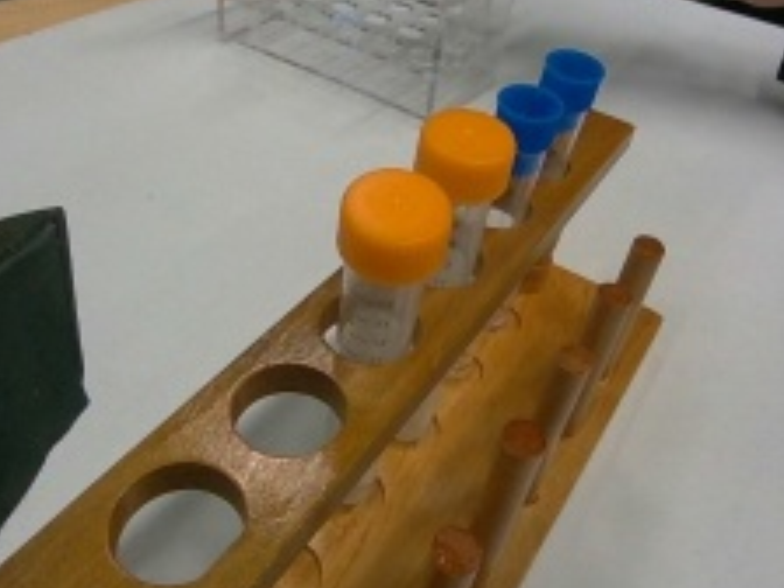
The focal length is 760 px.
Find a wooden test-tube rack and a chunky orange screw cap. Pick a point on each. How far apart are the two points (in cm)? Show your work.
Wooden test-tube rack: pixel (323, 568), depth ≈ 19.5 cm
Chunky orange screw cap: pixel (397, 222), depth ≈ 13.6 cm
Difference across the image ≈ 9.2 cm
Depth difference = 19.5 − 13.6 = 5.9 cm
Straight-line distance = √(difference across the image² + depth difference²) = √(9.2² + 5.9²) = 10.9 cm
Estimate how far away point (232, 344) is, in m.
0.28
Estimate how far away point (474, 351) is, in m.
0.26
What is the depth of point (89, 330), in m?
0.27
